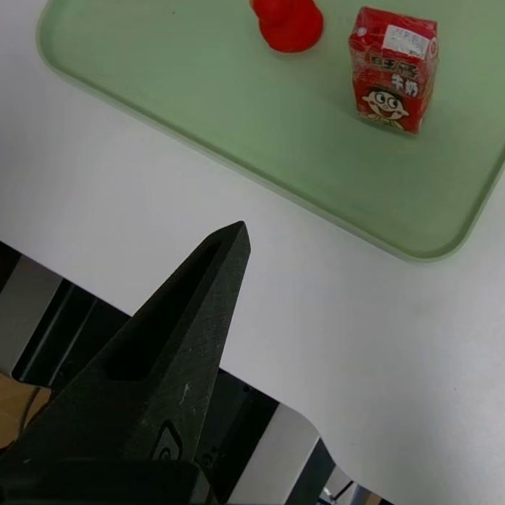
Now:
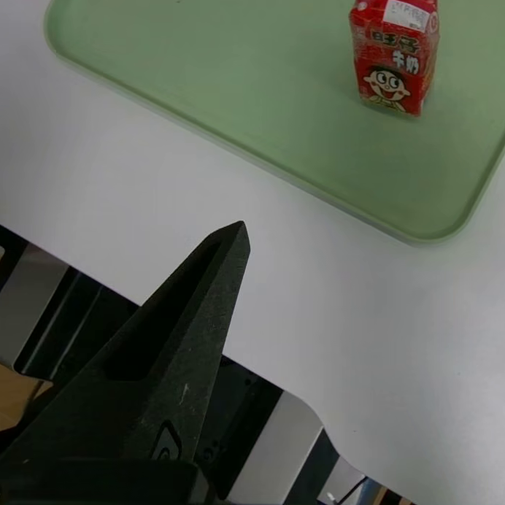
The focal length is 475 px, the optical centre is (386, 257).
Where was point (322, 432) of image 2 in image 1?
[319, 441]
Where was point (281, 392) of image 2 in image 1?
[277, 404]
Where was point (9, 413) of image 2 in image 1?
[5, 407]
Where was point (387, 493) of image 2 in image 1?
[382, 502]
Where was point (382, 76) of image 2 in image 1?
[380, 96]
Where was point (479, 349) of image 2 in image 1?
[475, 364]
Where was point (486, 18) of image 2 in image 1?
[484, 34]
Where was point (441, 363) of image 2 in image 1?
[437, 378]
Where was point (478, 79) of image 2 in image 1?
[476, 96]
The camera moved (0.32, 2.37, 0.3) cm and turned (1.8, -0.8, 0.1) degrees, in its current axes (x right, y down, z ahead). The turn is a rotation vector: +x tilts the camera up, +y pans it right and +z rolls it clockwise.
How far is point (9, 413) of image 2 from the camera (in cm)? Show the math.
Match in image 1: (5, 407)
Lens distortion: too large to triangulate
Depth by eye ~ 116.0 cm
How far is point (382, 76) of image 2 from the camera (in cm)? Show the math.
Match in image 1: (380, 96)
Lens distortion: small
With the camera's turn undone = (380, 96) rotated by (-1.8, 0.8, -0.1) degrees = (386, 112)
Disparity in y = 112 - 76 = 36 px
Pixels from centre = 112 - 257 = -145 px
Depth = (focal length * move down - pixels from centre * move ahead) / disparity = (475 * 2.37 - (-145) * 0.3) / 36 = (1125.75 - (-43.5)) / 36 = 1169.25 / 36 = 32.5 cm
